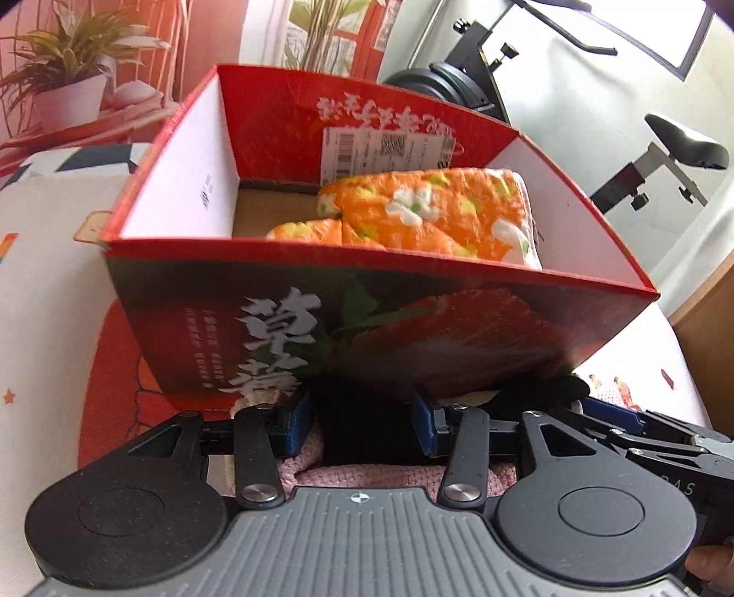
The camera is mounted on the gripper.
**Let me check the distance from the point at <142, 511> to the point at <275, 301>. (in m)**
A string stretched from the point at <142, 511> to the point at <275, 301> would measure 0.077 metres.

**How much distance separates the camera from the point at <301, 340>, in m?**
The camera depth at the point at <301, 340> is 0.131 metres.

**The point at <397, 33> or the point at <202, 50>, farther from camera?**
Given the point at <397, 33> and the point at <202, 50>, the farther one from the lens is the point at <397, 33>.

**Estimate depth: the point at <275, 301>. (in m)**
The estimated depth of the point at <275, 301> from the camera is 0.110 metres.

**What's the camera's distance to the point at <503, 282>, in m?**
From where the picture was taken, the point at <503, 282> is about 0.124 metres away.

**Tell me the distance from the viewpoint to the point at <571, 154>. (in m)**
The picture puts the point at <571, 154> at a depth of 0.892 metres.

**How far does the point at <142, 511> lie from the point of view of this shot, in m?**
The point at <142, 511> has a depth from the camera of 0.047 metres.

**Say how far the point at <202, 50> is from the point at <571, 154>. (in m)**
The estimated distance from the point at <571, 154> to the point at <202, 50> is 1.086 metres.

